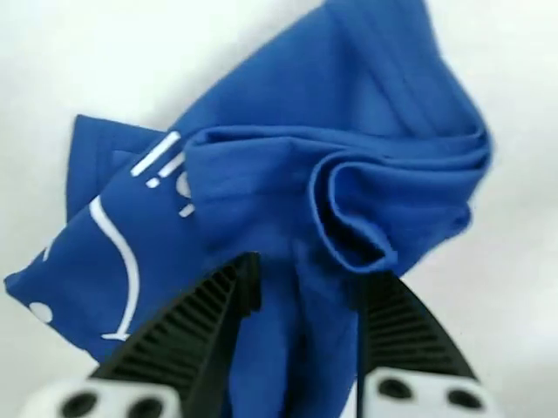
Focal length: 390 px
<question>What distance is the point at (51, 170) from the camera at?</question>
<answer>Approximately 153 millimeters</answer>
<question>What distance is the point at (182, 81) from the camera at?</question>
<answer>Approximately 138 millimeters</answer>
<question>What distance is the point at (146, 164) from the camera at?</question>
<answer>Approximately 124 millimeters</answer>
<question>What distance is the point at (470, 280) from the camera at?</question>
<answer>Approximately 172 millimeters</answer>
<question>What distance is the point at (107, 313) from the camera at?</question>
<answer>Approximately 144 millimeters</answer>
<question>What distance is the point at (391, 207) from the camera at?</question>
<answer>Approximately 123 millimeters</answer>
